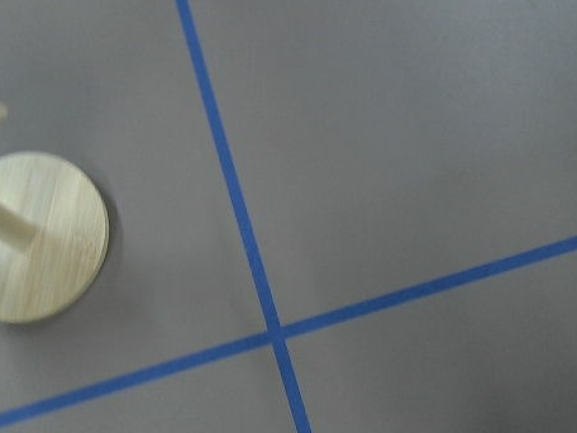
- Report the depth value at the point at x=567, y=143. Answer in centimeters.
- 47.9 centimeters.
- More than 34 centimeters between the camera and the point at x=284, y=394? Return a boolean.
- True
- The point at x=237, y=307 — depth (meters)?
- 0.446 meters.
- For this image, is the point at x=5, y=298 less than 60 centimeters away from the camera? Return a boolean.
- True
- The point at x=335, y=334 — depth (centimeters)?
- 43.8 centimeters.
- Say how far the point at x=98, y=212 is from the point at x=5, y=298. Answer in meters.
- 0.094 meters.
